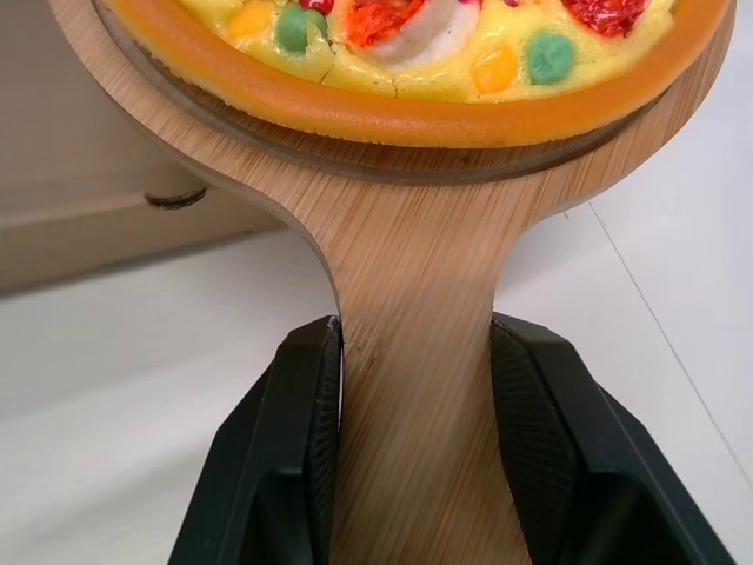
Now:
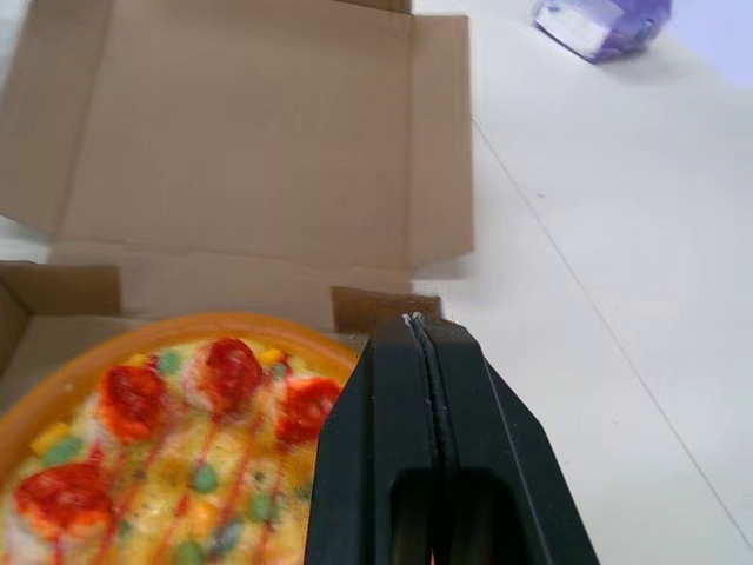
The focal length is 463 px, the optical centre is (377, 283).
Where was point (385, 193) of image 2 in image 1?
out of view
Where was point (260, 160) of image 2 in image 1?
out of view
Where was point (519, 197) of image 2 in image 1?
out of view
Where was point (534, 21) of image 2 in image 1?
out of view
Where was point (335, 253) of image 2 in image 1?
out of view
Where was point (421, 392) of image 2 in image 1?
on the gripper
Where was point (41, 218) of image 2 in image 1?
out of view
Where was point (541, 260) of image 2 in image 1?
out of view
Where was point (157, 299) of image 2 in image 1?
out of view
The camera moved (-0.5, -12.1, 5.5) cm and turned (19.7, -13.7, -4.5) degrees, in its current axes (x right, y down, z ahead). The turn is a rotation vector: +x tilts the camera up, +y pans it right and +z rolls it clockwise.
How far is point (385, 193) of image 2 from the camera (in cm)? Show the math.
Same point in image 1: out of view, so can't triangulate
Depth ≈ 28.6 cm
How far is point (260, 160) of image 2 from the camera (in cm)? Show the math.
Same point in image 1: out of view, so can't triangulate
Depth ≈ 27.8 cm
